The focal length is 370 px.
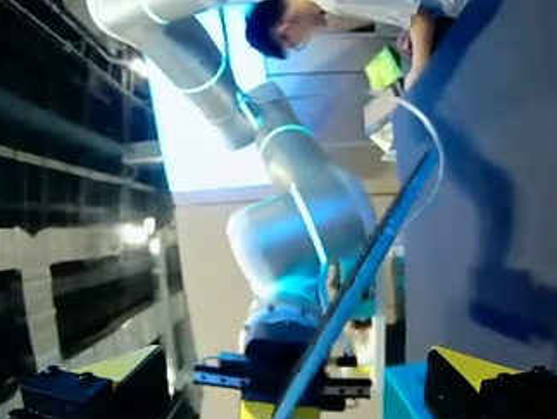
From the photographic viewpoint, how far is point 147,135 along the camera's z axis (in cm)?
637.2

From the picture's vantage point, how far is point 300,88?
2.165 m

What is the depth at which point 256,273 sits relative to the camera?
44.6 centimetres

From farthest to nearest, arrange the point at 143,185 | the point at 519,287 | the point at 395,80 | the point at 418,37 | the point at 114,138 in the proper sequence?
the point at 143,185 > the point at 114,138 > the point at 395,80 > the point at 418,37 > the point at 519,287

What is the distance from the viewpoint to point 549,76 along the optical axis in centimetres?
31.5

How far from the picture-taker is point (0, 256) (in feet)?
10.917

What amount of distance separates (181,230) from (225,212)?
328 millimetres

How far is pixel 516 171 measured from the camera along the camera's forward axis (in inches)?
16.35

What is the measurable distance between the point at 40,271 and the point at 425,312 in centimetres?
471.2

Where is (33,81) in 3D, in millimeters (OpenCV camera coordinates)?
(-3195, -1656, 3750)

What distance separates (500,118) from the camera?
0.441 metres

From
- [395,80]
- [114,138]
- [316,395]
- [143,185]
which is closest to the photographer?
[316,395]

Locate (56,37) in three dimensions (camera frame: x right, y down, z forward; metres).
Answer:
(-3.131, -2.402, 3.989)

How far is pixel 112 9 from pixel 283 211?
33.8 cm

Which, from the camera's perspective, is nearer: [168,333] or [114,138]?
[114,138]

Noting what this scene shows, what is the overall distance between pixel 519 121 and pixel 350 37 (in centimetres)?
186.6

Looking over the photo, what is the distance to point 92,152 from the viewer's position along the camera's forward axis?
5088 mm

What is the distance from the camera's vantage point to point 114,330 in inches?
212.43

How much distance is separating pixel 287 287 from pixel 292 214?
0.291 ft

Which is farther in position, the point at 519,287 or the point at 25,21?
the point at 25,21

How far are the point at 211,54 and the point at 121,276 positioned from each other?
235.40 inches

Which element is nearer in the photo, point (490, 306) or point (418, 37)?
point (490, 306)

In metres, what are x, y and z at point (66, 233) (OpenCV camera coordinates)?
(-2.983, 0.325, 4.503)
